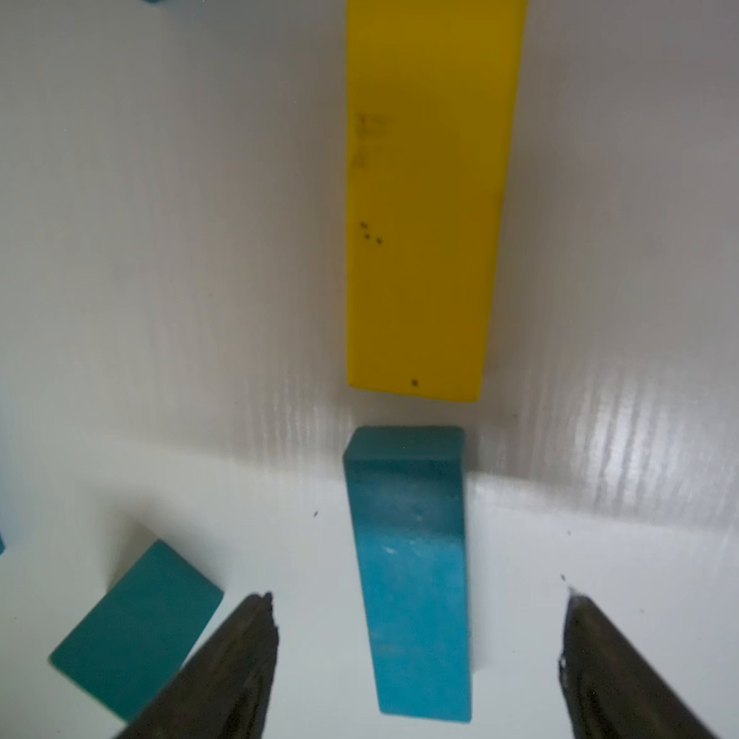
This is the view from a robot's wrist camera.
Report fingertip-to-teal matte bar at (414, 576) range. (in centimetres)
1.6 centimeters
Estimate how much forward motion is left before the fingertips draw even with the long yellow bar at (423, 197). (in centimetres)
2.2 centimeters
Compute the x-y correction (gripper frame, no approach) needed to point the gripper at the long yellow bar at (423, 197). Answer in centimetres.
0.1 centimeters to the right, 8.0 centimeters up
